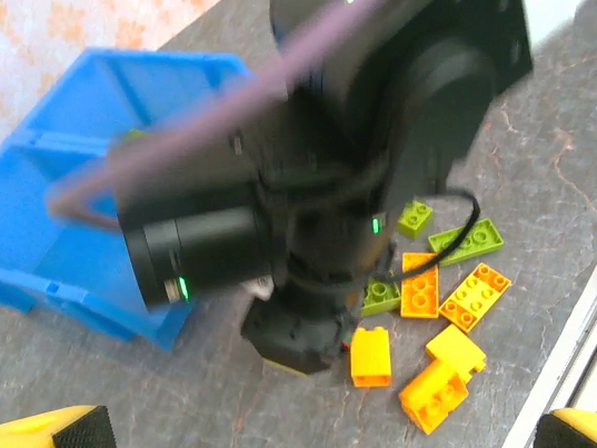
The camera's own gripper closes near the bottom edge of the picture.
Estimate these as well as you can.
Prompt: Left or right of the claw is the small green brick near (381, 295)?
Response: Right.

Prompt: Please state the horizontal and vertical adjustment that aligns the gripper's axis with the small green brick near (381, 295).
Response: Right: 5.2 cm / down: 12.4 cm.

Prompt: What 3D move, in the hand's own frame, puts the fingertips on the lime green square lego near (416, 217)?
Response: Right: 9.1 cm / down: 7.3 cm / forward: 34.2 cm.

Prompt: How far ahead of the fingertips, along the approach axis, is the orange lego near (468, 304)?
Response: 26.1 cm.

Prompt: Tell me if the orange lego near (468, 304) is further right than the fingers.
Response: Yep.

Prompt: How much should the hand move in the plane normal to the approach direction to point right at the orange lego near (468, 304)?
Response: Right: 12.6 cm / down: 12.4 cm.

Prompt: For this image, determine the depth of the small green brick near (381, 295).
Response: 39.5 cm.

